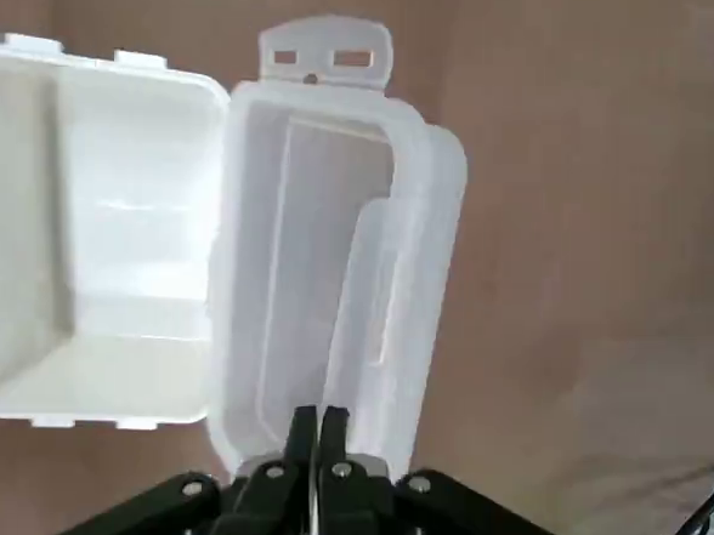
1. Looking from the camera, how much further away is the spot at (148, 216) than the spot at (526, 527)? Answer in meters. Digits only.
0.271
2. Looking from the camera, how much further away is the spot at (544, 491) than the spot at (95, 158)? Answer in meters. Digits only.
0.187
3. Looking from the camera, how much further away is the spot at (57, 522) than the spot at (285, 487)? Answer in meters. Digits only.
0.331
4. how about the spot at (11, 366), is it farther than 0.2 meters from the camera
Write 1 for yes and 0 for no.
1
5. What's the length of the vector from the spot at (285, 487) to the spot at (95, 158)? Answer in meters. Digits only.
0.319
